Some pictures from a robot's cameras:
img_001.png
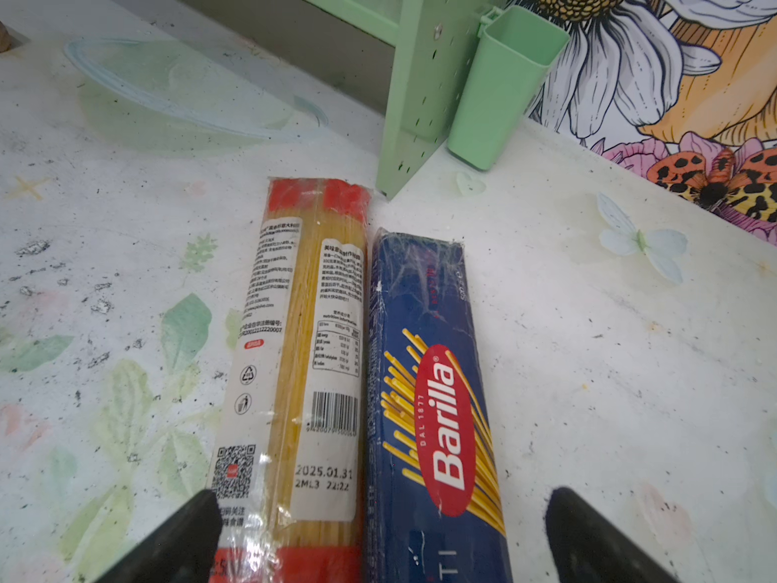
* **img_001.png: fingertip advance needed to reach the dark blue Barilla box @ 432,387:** 88mm
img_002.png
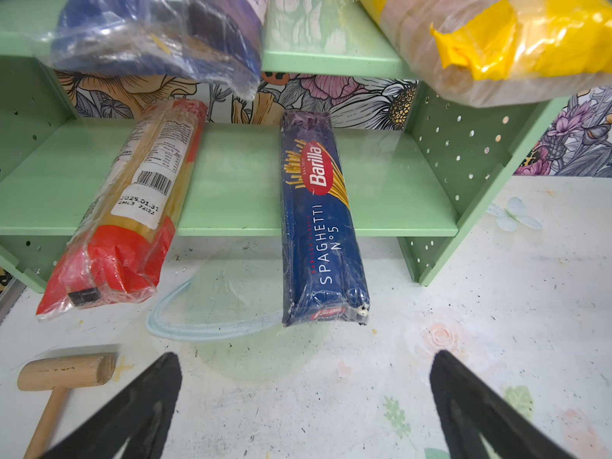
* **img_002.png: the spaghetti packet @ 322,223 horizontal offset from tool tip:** right: 15mm
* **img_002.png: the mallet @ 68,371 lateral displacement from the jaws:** left: 234mm
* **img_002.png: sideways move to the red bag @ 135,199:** left: 141mm
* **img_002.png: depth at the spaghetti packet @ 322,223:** 211mm
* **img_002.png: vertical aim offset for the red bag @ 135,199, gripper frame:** up: 6mm
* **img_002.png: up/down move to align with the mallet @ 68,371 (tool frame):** down: 152mm
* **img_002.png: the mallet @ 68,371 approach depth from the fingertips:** 107mm
